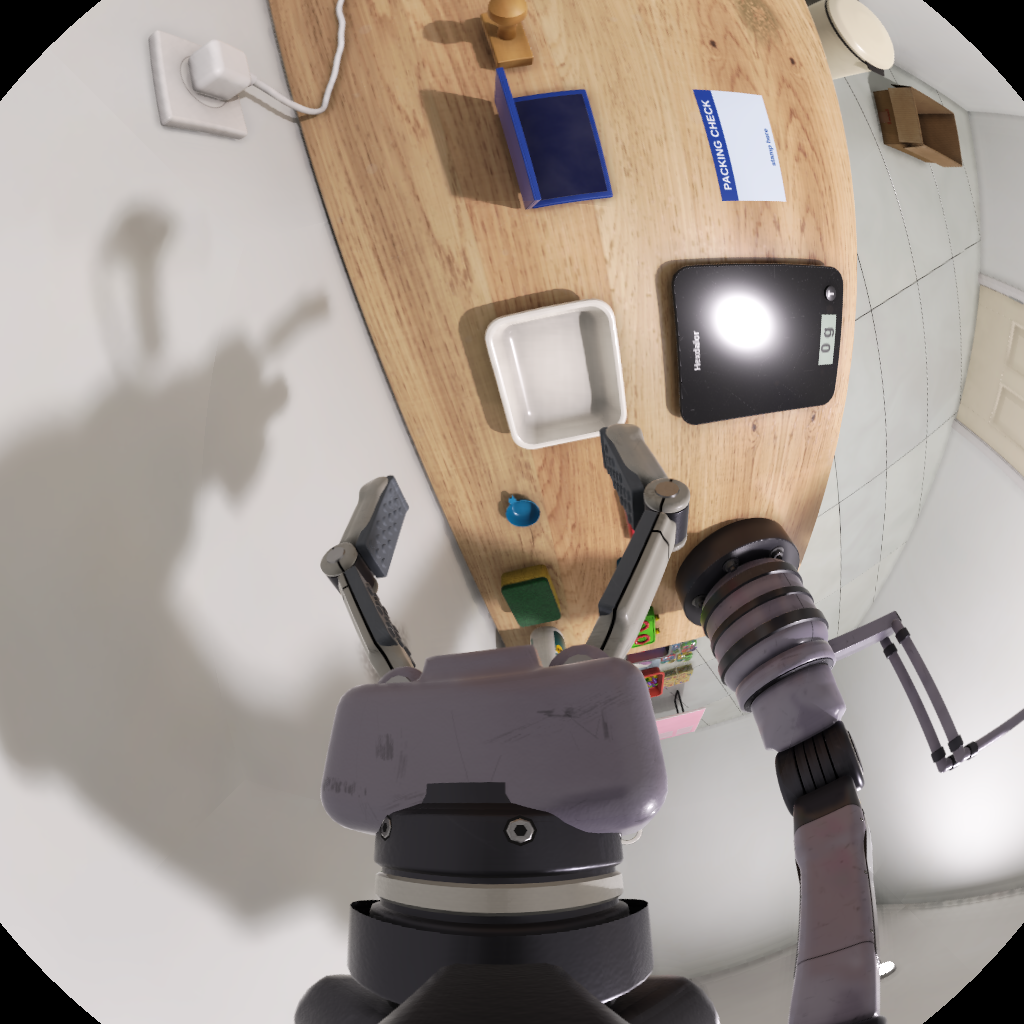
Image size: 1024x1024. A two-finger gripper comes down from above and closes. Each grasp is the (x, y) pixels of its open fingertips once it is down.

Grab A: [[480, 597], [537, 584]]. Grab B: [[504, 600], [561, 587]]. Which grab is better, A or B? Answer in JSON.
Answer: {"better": "B", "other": "finger_hits_object"}

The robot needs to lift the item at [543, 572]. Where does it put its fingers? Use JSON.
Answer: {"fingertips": [[498, 589], [556, 571]]}

